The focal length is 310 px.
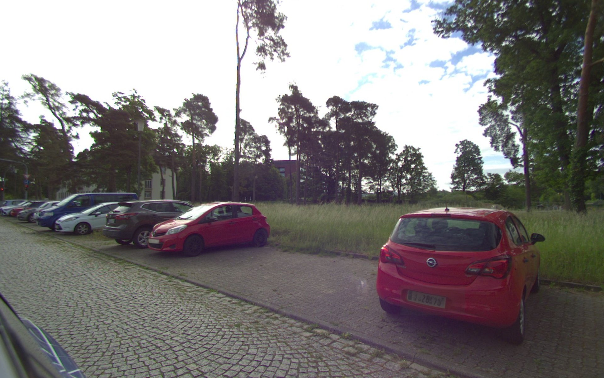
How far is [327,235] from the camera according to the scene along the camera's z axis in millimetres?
10275

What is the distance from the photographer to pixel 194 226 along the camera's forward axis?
347 inches

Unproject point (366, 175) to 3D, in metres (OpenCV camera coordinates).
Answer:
(13.56, -2.29, 61.27)

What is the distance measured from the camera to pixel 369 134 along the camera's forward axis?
50.6 metres

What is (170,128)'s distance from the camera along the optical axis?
67.6m

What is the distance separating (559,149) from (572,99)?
22.1 ft

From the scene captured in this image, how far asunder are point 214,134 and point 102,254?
1700 inches

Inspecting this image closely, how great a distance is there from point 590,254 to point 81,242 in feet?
51.2

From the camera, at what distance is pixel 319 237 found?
10.3 metres

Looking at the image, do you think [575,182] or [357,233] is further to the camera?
[575,182]

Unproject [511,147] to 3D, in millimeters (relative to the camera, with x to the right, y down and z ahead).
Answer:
(27759, -5056, 40682)

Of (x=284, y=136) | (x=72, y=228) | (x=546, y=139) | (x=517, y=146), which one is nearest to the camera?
(x=72, y=228)

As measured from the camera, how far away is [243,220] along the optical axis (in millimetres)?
10100

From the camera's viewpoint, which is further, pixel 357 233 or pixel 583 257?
pixel 357 233

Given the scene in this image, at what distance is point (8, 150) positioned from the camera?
201ft

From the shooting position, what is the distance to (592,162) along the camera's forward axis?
22691mm

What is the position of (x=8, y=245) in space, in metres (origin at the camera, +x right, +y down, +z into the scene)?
(-10.05, 1.93, 10.90)

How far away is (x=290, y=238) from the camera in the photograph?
10.7 m

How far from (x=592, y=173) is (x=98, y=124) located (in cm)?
4704

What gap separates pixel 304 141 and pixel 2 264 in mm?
44435

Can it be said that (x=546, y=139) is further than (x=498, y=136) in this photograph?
No

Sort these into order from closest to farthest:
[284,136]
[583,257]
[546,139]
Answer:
[583,257] < [546,139] < [284,136]

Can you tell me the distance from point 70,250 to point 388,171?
49.8m
